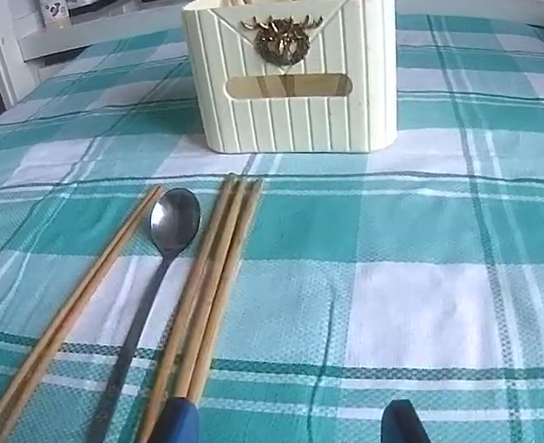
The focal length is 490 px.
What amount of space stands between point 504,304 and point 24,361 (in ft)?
0.88

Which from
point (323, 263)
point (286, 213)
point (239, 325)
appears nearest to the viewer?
point (239, 325)

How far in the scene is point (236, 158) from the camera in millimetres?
401

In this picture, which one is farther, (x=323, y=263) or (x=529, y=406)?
(x=323, y=263)

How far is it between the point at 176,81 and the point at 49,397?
1.490 feet

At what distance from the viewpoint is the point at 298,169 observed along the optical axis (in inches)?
14.66

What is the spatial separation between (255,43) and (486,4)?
1.776 feet

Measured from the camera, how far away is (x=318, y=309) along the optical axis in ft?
0.83

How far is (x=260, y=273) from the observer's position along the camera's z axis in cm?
28.2

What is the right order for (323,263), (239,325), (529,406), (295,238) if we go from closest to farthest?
1. (529,406)
2. (239,325)
3. (323,263)
4. (295,238)

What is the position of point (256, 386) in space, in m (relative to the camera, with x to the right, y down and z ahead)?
(-0.007, 0.075, 0.217)

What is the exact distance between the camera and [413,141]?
38.9 cm

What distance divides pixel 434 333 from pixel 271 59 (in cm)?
22.8

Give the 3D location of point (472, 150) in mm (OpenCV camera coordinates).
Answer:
(160, -60, 371)

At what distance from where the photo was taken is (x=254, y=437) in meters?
0.20

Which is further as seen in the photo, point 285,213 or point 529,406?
point 285,213

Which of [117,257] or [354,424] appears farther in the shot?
[117,257]

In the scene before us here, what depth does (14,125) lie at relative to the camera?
58.1 centimetres

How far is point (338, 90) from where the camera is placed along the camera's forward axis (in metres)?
0.36

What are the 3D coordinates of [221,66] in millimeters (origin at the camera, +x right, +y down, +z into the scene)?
(-39, -119, 362)

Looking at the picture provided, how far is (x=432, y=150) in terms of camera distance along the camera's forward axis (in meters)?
0.38

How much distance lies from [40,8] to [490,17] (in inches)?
34.88

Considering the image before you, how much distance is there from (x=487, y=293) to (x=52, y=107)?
584 millimetres
